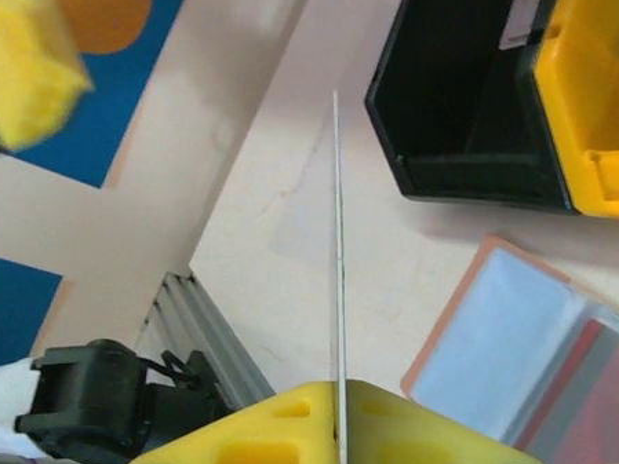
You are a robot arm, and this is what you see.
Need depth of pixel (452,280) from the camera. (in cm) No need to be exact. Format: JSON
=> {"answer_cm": 31}
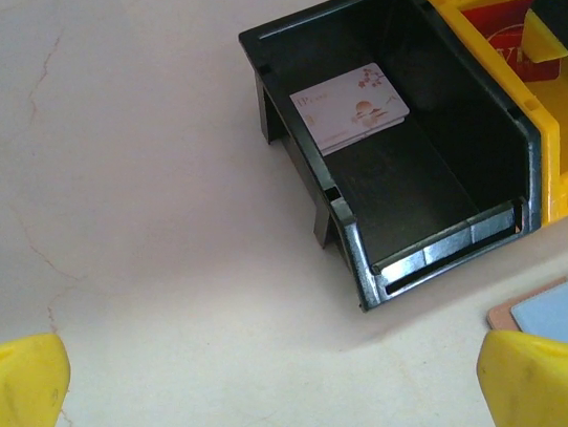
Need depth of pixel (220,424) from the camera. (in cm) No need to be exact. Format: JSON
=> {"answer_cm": 25}
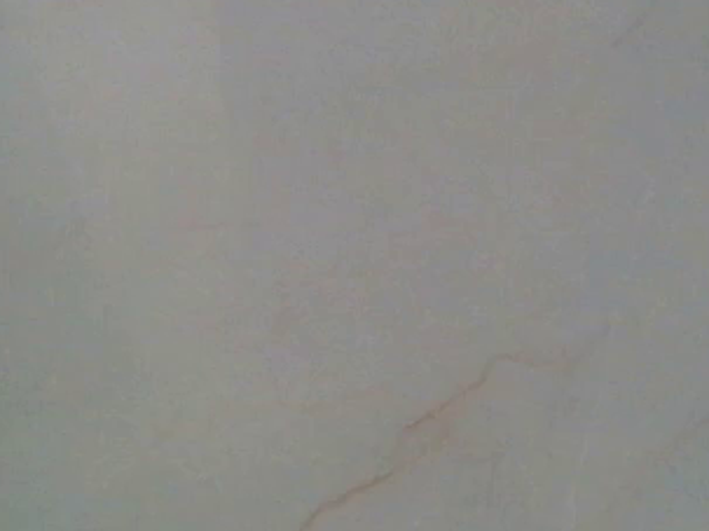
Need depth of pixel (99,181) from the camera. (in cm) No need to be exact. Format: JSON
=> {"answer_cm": 27}
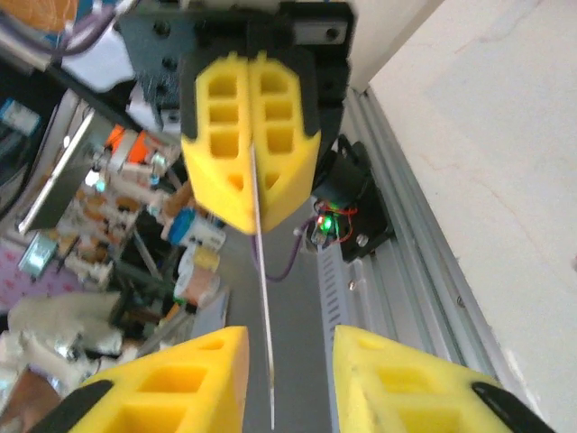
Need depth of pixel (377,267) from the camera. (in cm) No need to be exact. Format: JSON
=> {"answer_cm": 37}
